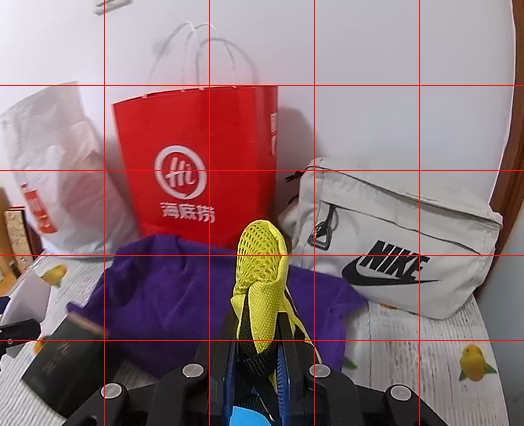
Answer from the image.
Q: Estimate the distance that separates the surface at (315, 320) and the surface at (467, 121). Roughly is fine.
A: 45cm
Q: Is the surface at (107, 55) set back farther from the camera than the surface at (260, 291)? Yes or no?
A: yes
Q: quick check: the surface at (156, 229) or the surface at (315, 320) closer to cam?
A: the surface at (315, 320)
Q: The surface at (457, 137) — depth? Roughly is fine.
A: 39cm
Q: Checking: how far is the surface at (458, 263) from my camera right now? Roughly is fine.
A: 29cm
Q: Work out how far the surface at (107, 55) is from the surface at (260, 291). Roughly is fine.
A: 56cm
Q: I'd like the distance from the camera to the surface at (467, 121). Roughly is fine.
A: 37cm
